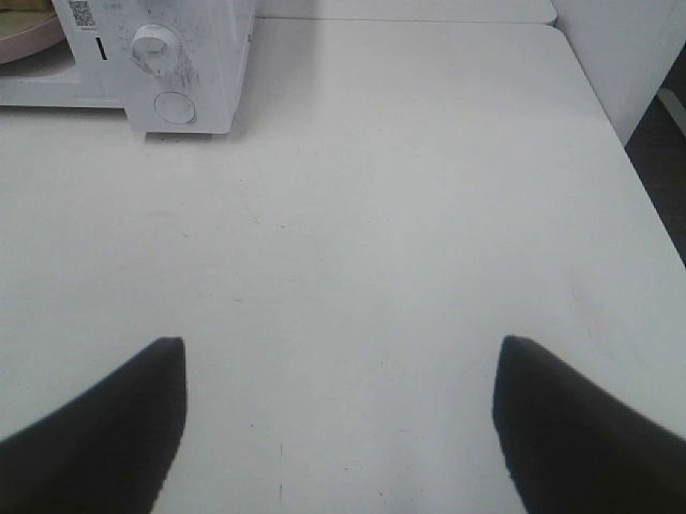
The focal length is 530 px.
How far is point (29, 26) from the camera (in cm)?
47.7
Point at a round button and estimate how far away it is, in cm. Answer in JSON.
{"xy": [175, 107], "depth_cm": 48.6}
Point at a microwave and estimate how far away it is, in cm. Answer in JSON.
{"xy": [163, 61], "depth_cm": 43.2}
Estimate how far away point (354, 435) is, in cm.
34.3
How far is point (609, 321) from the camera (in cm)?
40.3
